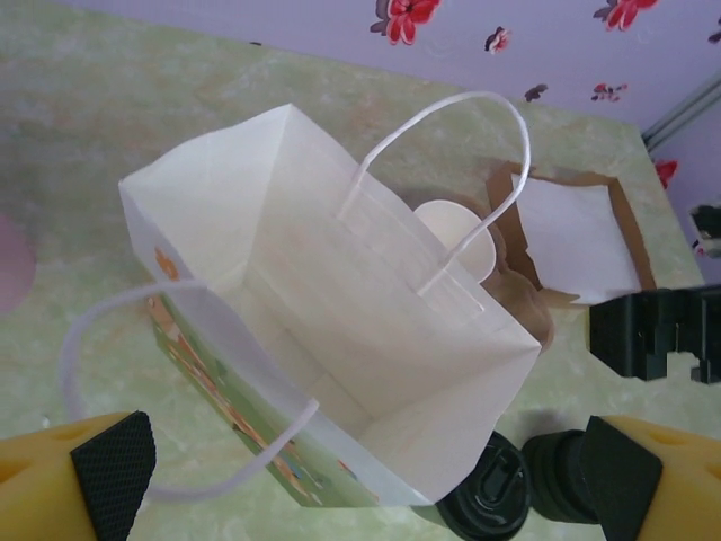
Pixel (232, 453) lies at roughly 16.4 inches from the camera.
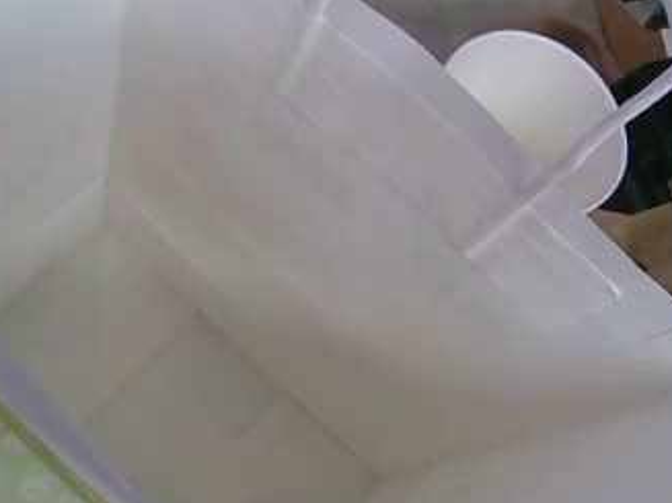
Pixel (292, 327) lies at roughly 14.7 inches from the camera.
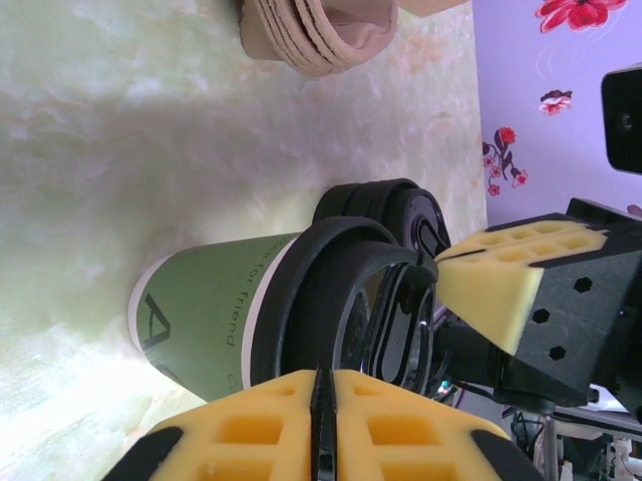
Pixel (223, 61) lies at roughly 8.9 inches from the camera.
